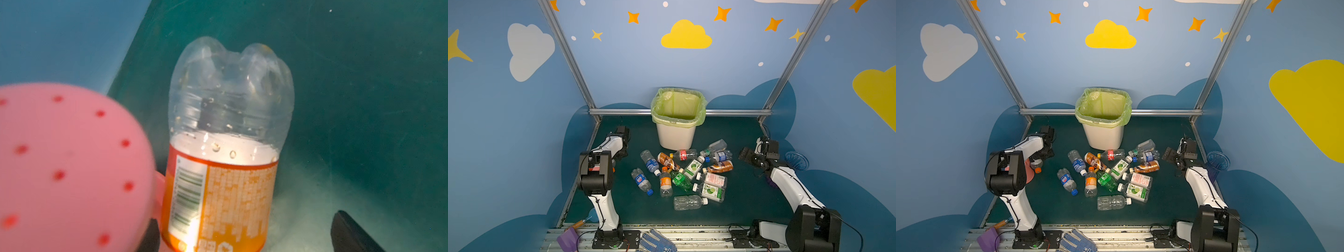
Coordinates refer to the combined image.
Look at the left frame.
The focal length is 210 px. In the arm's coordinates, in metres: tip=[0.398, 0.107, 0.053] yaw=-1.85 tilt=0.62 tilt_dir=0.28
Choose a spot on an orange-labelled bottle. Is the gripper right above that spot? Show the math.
Orange-labelled bottle: pixel (223, 191)
Spot straight below the gripper: (241, 221)
Offset right in the picture ≈ -0.003 m
Offset up in the picture ≈ 0.016 m
Picture right, in the arm's axes = (cos(yaw), sin(yaw)) = (cos(-1.85), sin(-1.85)) = (-0.276, -0.961)
Picture up, in the arm's axes = (-sin(yaw), cos(yaw)) = (0.961, -0.276)
Move = offset right × picture right + offset up × picture up = -0.003 × (-0.276, -0.961) + 0.016 × (0.961, -0.276) = (0.016, -0.002) m
Goal = tip + move = (0.398, 0.107) + (0.016, -0.002) = (0.414, 0.105) m
Distance to move = √(0.016² + (-0.002)²) = 0.016 m
Lined up (within 0.02 m)? 0.016 < 0.02, so yes
